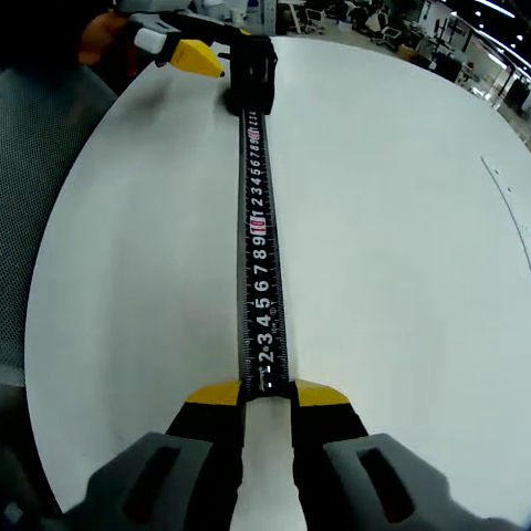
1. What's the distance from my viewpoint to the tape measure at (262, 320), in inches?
4.9
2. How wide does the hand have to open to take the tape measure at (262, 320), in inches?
0.9
